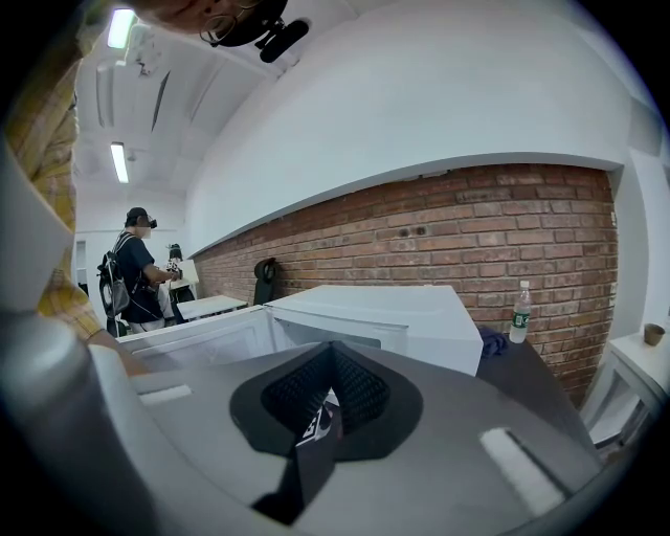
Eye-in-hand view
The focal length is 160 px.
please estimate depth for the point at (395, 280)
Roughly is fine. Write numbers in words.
Sixty-eight centimetres.
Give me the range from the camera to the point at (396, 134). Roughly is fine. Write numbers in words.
Forty-nine centimetres.
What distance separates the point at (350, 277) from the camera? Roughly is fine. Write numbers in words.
Eighty-one centimetres.
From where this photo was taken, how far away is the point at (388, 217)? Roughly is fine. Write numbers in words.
Sixty-eight centimetres.
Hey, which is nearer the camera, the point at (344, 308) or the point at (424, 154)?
The point at (344, 308).
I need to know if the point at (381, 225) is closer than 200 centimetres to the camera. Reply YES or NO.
YES.
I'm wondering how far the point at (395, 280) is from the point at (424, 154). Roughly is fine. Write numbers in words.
Fifty-two centimetres.
